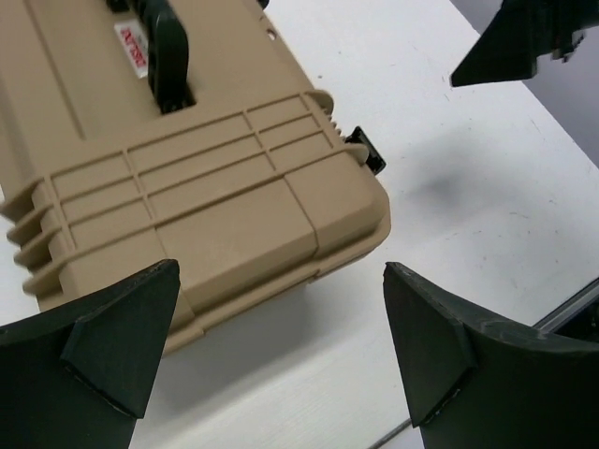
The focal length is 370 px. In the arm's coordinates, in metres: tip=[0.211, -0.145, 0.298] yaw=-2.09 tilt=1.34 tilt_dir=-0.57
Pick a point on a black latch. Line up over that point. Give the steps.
Black latch: at (375, 161)
Spot straight below the gripper: (229, 354)
Offset right in the picture ≈ 0.116 m
Offset up in the picture ≈ 0.163 m
Picture right, in the arm's axes = (cos(yaw), sin(yaw)) = (cos(-2.09), sin(-2.09)) = (-0.496, -0.868)
Picture up, in the arm's axes = (-sin(yaw), cos(yaw)) = (0.868, -0.496)
Move = offset right × picture right + offset up × picture up = 0.116 × (-0.496, -0.868) + 0.163 × (0.868, -0.496) = (0.084, -0.182) m
New position = tip + move = (0.211, -0.145) + (0.084, -0.182) = (0.295, -0.327) m
Length of the move = √(0.084² + (-0.182)²) = 0.200 m
Lined up before the move (within 0.02 m)? 0.200 ≥ 0.02, so no
